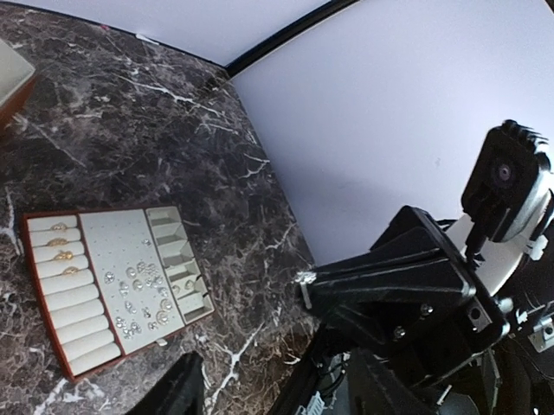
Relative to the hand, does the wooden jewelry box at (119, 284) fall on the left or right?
left
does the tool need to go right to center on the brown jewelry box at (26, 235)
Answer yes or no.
no
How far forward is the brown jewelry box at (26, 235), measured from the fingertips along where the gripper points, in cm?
11 cm
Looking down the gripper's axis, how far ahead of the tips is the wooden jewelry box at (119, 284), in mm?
152 mm
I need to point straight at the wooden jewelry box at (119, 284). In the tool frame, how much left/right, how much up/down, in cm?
left: 16 cm, down: 9 cm
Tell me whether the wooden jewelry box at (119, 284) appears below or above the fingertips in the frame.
above
